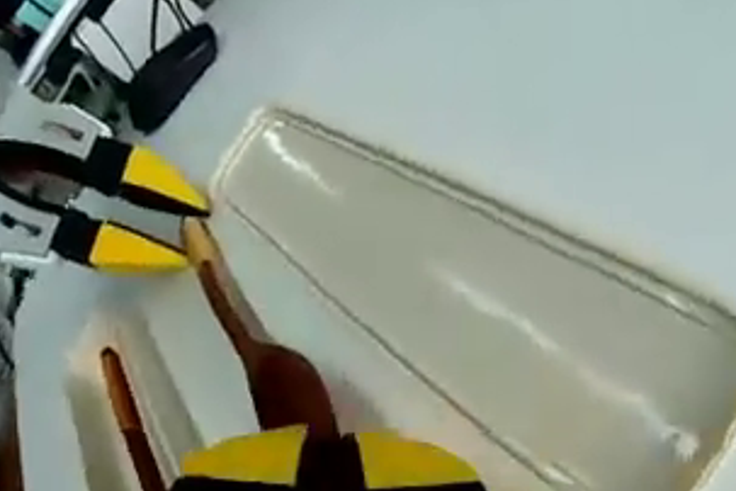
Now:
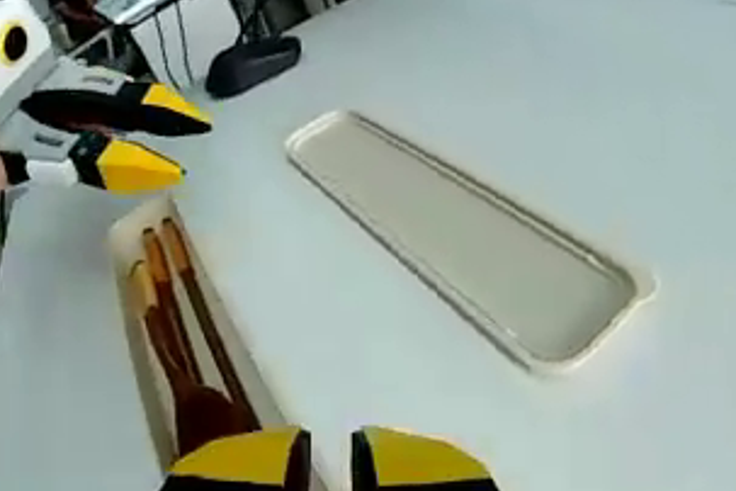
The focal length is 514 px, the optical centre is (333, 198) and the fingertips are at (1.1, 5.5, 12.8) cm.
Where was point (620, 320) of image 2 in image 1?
out of view
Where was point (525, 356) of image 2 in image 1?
out of view
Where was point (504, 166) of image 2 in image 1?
[495, 151]
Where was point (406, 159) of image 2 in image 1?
[359, 166]
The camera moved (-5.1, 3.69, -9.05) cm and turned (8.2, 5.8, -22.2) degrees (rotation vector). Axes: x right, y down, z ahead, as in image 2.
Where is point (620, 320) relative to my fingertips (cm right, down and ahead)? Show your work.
Same point in image 1: out of view, so can't triangulate
Estimated depth ≈ 15.6 cm
Right of the camera ≈ 10.0 cm
Down from the camera ≈ 4.3 cm
Offset = (right, down, depth) - fingertips = (10.0, 4.3, 15.6) - (1.1, 5.5, 12.8) = (8.9, -1.2, 2.8) cm
Would closing now pinch that exact spot? no
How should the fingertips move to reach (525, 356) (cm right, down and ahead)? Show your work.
Same point in image 1: out of view, so can't triangulate
Estimated depth ≈ 16.3 cm
Right of the camera ≈ 6.7 cm
Down from the camera ≈ 5.5 cm
Offset = (right, down, depth) - fingertips = (6.7, 5.5, 16.3) - (1.1, 5.5, 12.8) = (5.6, 0.0, 3.5) cm
Would closing now pinch that exact spot? no
